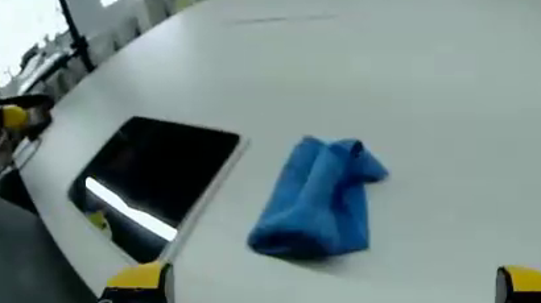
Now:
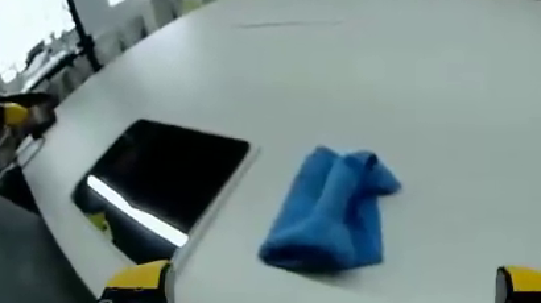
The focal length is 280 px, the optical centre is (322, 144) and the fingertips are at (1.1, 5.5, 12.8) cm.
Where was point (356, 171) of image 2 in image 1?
[342, 159]
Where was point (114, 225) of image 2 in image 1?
[112, 224]
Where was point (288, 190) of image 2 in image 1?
[277, 179]
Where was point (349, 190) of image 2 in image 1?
[335, 177]
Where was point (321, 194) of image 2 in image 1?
[306, 180]
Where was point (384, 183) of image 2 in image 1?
[370, 171]
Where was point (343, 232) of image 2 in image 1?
[329, 218]
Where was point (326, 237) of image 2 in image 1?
[312, 223]
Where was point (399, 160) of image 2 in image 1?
[386, 148]
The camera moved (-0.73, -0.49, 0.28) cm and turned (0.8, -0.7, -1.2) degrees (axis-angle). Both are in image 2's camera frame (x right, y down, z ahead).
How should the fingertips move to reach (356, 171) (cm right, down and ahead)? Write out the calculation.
In image 1: (342, 159)
Lens distortion: too large to triangulate
Depth by eye ≈ 19.0 cm
Right of the camera = (x − centre x) × depth ÷ focal length = (356 − 322) × 19.0 ÷ 280 = 2.3 cm
Down from the camera = (y − centre y) × depth ÷ focal length = (171 − 144) × 19.0 ÷ 280 = 1.8 cm
From the fingertips = (right, down, depth) − fingertips = (2.3, 1.8, 19.0) − (1.1, 5.5, 12.8) = (1.2, -3.7, 6.2) cm
Between the fingers? no
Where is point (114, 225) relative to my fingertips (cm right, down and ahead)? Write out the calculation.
In image 1: (112, 224)
Lens distortion: too large to triangulate
Depth by eye ≈ 20.6 cm
Right of the camera ≈ -20.1 cm
Down from the camera ≈ 7.9 cm
From the fingertips = (right, down, depth) − fingertips = (-20.1, 7.9, 20.6) − (1.1, 5.5, 12.8) = (-21.2, 2.4, 7.8) cm
Between the fingers? no
